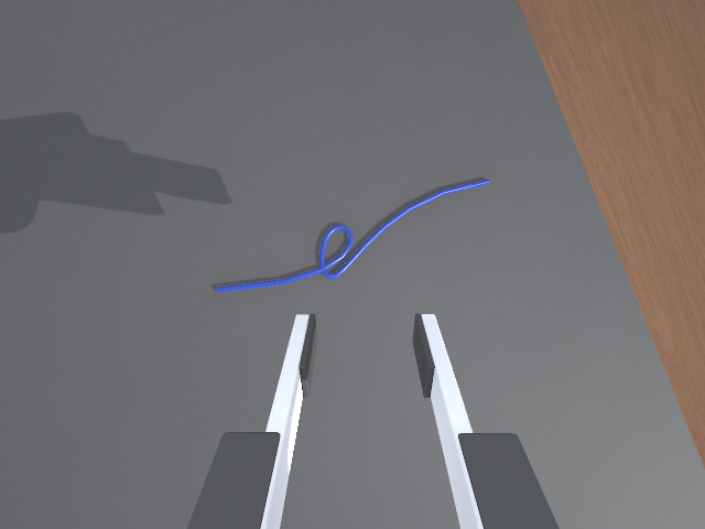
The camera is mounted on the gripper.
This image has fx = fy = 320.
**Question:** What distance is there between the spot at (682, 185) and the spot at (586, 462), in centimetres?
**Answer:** That's roughly 160.9 centimeters.

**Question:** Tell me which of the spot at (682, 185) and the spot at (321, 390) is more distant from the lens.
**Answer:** The spot at (682, 185) lies farther out.

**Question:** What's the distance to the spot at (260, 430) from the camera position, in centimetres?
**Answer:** I'd estimate 23.1 centimeters.

